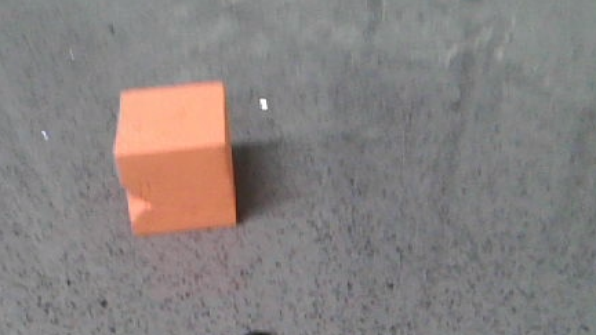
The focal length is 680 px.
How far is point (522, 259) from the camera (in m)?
0.352
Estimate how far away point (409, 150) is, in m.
0.424
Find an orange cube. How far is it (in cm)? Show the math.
Position in the image: (174, 128)
Edge pixels: (167, 87), (180, 230)
Size in pixels = sqrt((180 - 167)^2 + (230 - 87)^2) = 144 px
Actual size: about 8.2 cm
Depth = focal length * actual size / size in pixels = 680 * 8.2 / 144 = 38.7 cm
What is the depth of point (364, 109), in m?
0.460
